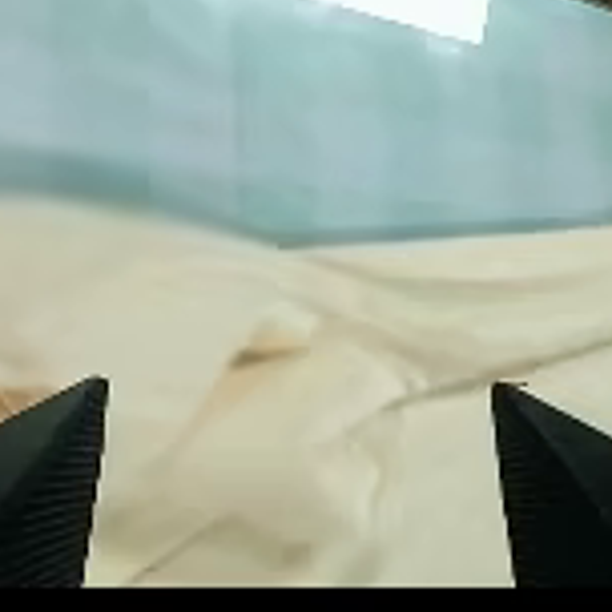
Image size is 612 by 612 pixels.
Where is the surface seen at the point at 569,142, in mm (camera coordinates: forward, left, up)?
(516, -142, 88)

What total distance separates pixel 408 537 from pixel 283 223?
0.470ft

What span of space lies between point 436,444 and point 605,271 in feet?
0.505

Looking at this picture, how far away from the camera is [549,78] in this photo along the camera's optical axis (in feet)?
1.690

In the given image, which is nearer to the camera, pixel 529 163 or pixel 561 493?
pixel 561 493

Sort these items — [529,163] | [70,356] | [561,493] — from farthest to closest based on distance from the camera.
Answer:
[529,163] > [70,356] > [561,493]

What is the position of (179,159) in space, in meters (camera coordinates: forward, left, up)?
(0.382, 0.050, 0.058)

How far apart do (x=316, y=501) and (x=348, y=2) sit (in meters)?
0.226

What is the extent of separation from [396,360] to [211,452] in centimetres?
10.0

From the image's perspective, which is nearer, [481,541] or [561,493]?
[561,493]

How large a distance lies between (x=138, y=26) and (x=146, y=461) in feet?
0.557

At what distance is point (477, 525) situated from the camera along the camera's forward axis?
0.436 meters

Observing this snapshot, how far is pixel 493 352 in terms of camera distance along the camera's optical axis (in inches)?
18.12

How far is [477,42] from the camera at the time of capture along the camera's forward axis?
0.488 meters

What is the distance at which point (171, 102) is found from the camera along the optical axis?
0.384 meters

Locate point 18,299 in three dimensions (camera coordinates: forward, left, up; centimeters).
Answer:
(33.8, 10.0, 0.2)

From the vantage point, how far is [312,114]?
0.422m

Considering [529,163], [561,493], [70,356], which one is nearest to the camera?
[561,493]

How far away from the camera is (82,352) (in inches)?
13.71

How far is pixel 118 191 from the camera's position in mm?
365

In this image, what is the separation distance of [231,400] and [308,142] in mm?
119

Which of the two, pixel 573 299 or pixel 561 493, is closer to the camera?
pixel 561 493

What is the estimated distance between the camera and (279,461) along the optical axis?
1.265 feet
